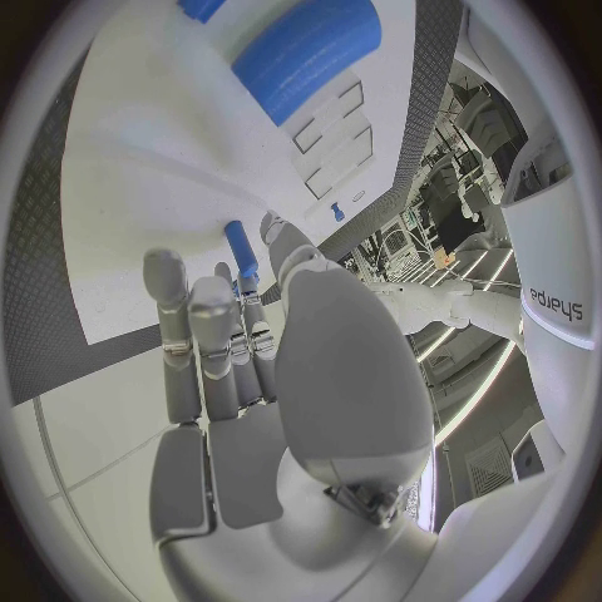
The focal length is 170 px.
farther of the peg at column 241, row 251 and the spot at column 235, row 126: peg at column 241, row 251
depth of the spot at column 314, row 177 (centimetres): 14
the spot at column 334, row 173 compared to the spot at column 393, row 302, nearer: spot at column 334, row 173
extra camera distance the spot at column 349, row 168 compared to the spot at column 232, row 136 (centimetres): 8
